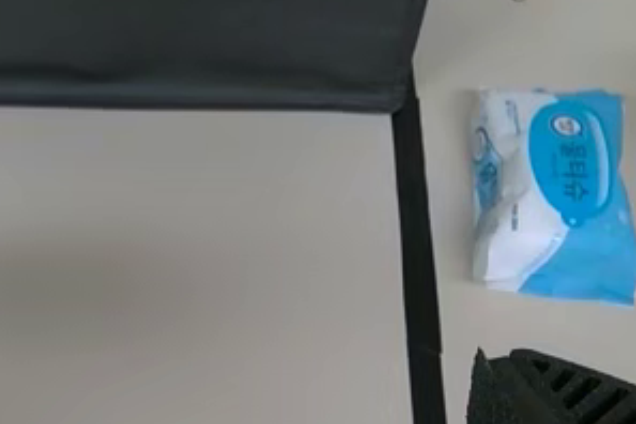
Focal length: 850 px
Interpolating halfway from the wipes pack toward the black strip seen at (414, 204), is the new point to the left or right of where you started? Left
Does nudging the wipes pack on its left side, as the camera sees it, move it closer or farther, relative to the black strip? Farther
